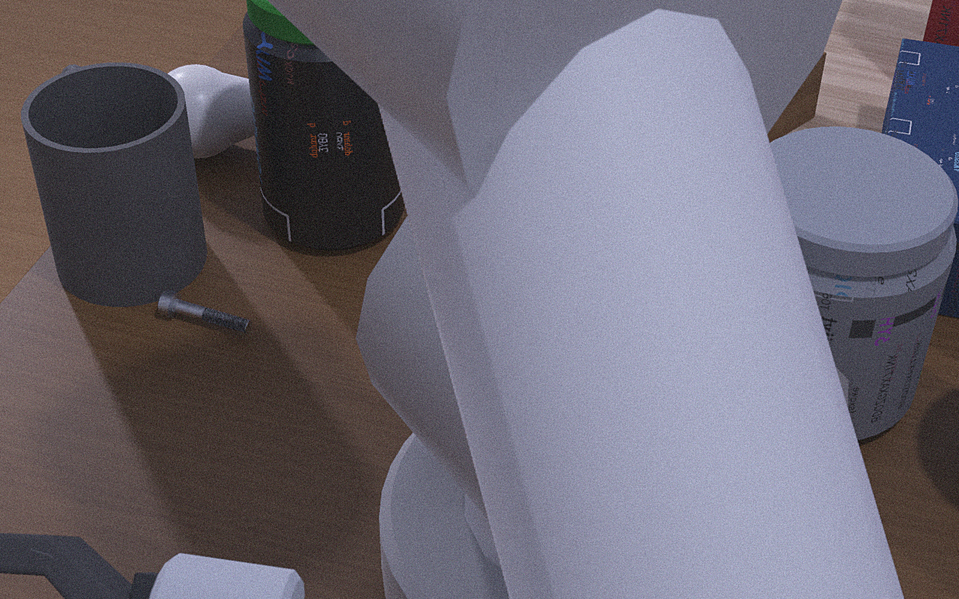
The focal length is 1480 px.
Input: How far is the bolt at column 177, row 305 away from the mug at column 119, row 192?
A. 10.1 cm
B. 18.0 cm
C. 5.7 cm
Output: C.
Input: Is it the spot at pixel column 144, row 61 or the mug at column 119, row 192 that's closer to the camera?
A. the mug at column 119, row 192
B. the spot at pixel column 144, row 61
Output: A.
Input: Give me the direct distance from the spot at pixel column 59, row 292 to the spot at pixel column 439, row 537.
A. 12.8 cm
B. 23.9 cm
C. 6.8 cm
Output: B.
Input: Please give distance of the spot at pixel column 144, row 99 from the spot at pixel column 144, row 61.
A. 160.0 cm
B. 91.1 cm
C. 51.9 cm
Output: A.
Input: Say whether the bolt at column 177, row 305 is located less than 32 cm from the camera that shot this.
A. No
B. Yes
Output: A.
Input: Can you tell how far the spot at pixel column 144, row 99 is from the camera?
A. 64.2 cm
B. 136.0 cm
Output: A.
Input: what is distance between the spot at pixel column 108, row 119 and the spot at pixel column 405, row 178
A. 36.1 cm
B. 18.0 cm
C. 72.4 cm
Output: A.
